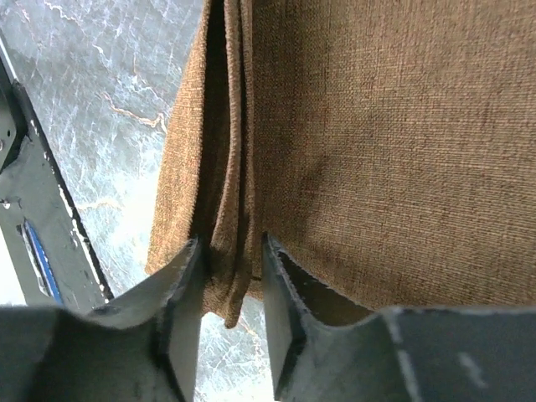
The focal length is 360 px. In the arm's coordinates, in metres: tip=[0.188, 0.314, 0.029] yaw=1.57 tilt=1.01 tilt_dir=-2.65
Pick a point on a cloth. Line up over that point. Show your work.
Cloth: at (380, 136)
Going straight down, the gripper lands at: (233, 243)
Offset right in the picture ~ 0.053 m
Offset up in the picture ~ 0.042 m
Picture right, in the arm's axes = (cos(yaw), sin(yaw)) = (cos(1.57), sin(1.57)) = (0.001, 1.000)
Picture up, in the arm's axes = (-sin(yaw), cos(yaw)) = (-1.000, 0.001)
Move = offset right * picture right + offset up * picture up = 0.053 * (0.001, 1.000) + 0.042 * (-1.000, 0.001) = (-0.042, 0.053) m
Goal = tip + move = (0.188, 0.314) + (-0.042, 0.053) = (0.146, 0.367) m
Distance to move = sqrt((-0.042)**2 + 0.053**2) = 0.068 m
Lined up before the move (within 0.02 m)? 0.068 >= 0.02, so no
